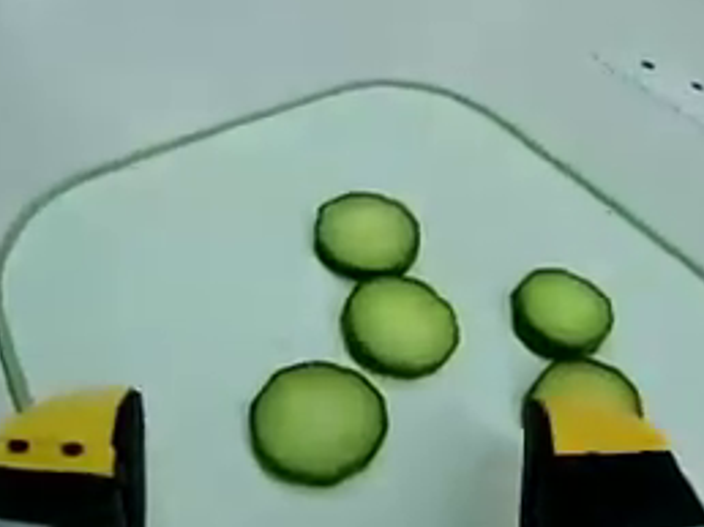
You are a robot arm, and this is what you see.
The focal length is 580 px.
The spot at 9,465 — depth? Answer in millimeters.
About 77 millimeters.

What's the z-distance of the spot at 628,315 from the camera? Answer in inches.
Somewhere near 6.7 inches.

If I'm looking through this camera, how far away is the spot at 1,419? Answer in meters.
The spot at 1,419 sits about 0.132 meters away.

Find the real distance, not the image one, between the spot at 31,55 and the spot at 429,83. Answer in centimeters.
Somewhere around 19.8 centimeters.

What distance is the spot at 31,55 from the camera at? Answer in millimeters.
Somewhere near 241 millimeters.

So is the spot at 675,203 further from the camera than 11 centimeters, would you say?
yes

